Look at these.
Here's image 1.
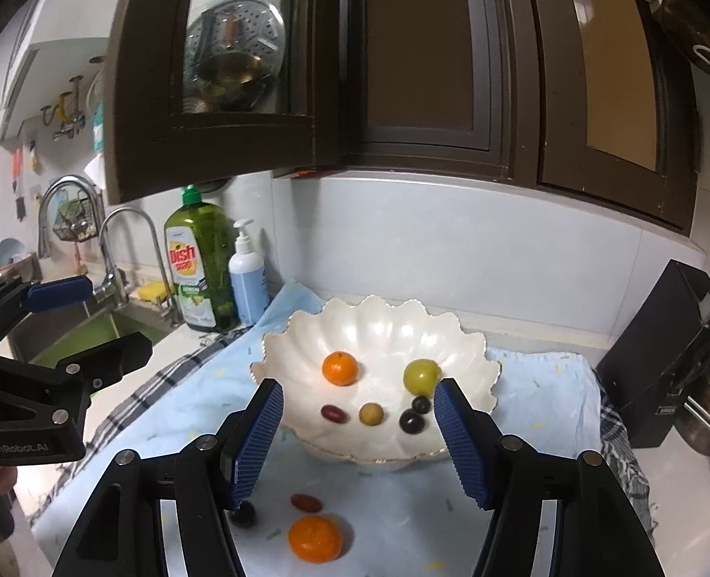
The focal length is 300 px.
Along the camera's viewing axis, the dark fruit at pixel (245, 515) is 193 millimetres out.
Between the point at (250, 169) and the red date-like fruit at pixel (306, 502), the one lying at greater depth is the point at (250, 169).
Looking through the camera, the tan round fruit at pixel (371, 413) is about 302 millimetres away.
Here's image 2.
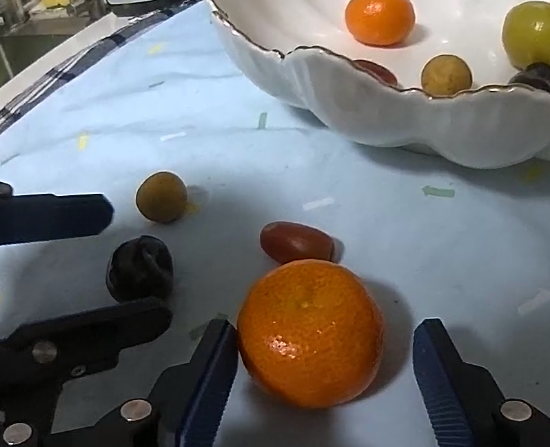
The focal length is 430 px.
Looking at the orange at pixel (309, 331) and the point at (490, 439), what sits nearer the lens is the point at (490, 439).
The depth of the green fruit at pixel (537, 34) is 193 millimetres.
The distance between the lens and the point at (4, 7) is 550 millimetres.
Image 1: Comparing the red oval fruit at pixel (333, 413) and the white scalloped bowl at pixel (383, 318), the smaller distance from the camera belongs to the red oval fruit.
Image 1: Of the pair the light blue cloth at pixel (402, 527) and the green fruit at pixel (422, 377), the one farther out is the green fruit.
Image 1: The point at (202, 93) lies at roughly 313 millimetres from the camera.
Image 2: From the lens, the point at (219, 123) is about 229 millimetres away.
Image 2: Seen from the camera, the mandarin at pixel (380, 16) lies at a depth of 237 millimetres.
